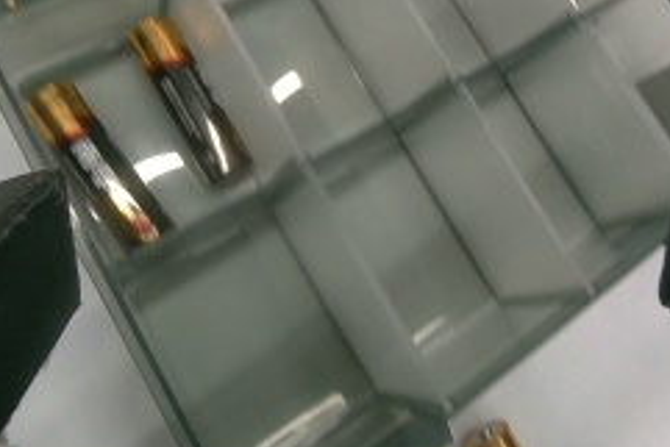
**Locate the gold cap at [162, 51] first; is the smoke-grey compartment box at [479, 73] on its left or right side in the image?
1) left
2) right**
2) right

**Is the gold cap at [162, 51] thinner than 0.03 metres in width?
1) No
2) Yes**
2) Yes

